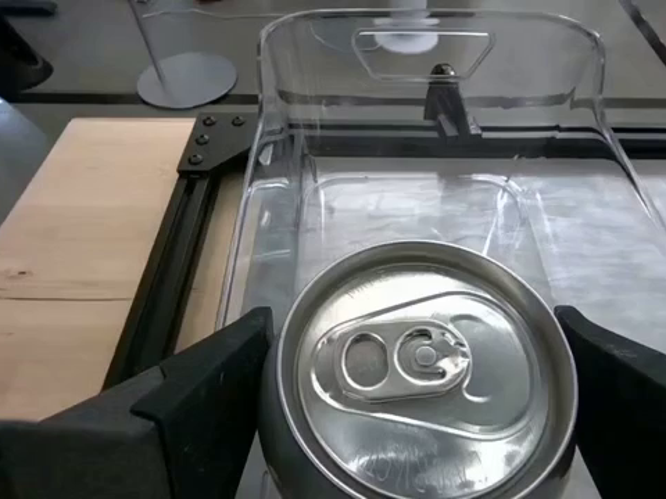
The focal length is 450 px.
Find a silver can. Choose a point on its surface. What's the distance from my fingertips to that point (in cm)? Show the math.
Where the fingertips would meet: pixel (415, 332), depth ≈ 11.0 cm
Silver can: pixel (421, 395), depth ≈ 8.5 cm
Forward = object depth − fingertip depth = 8.5 − 11.0 = -2.5 cm
Right of the fingertips ≈ -0.1 cm
Down from the fingertips ≈ 0.8 cm
Straight-line distance = √(forward² + right² + down²) = √((-2.5)² + (-0.1)² + 0.8²) = 2.6 cm
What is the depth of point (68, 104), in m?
1.90
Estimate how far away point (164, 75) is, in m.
2.00
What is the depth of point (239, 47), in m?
2.18
